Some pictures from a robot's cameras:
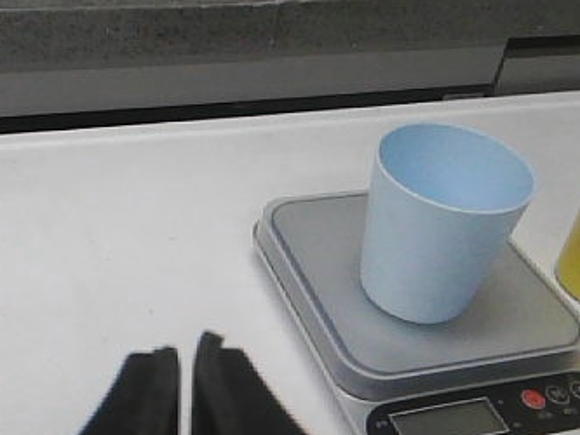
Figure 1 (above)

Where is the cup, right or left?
right
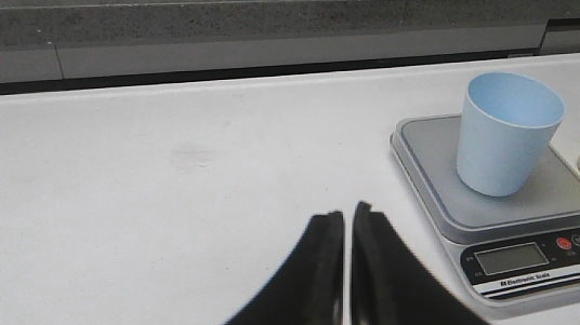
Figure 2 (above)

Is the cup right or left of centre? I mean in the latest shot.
right
